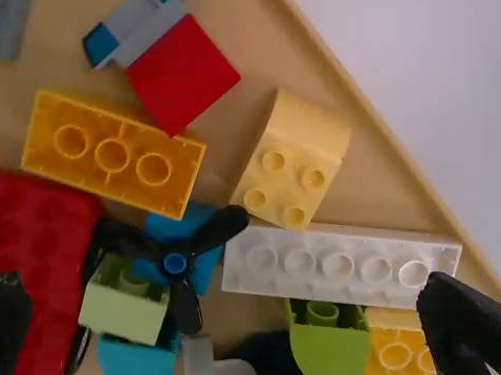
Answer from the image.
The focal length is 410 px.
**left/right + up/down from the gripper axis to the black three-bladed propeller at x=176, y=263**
2 cm to the left / 4 cm down

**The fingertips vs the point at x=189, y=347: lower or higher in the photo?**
Higher

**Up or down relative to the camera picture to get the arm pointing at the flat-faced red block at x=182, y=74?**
Up

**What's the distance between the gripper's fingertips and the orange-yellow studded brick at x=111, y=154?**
8 cm

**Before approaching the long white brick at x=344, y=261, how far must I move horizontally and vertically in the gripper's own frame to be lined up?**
5 cm to the right / 5 cm down

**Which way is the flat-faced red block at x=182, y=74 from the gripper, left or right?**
Left

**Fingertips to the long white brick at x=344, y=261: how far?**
9 cm

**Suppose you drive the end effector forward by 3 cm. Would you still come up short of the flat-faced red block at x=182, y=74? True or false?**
True

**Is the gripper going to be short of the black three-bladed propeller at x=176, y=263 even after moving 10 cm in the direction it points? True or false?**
False

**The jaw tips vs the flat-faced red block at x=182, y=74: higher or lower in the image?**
Lower

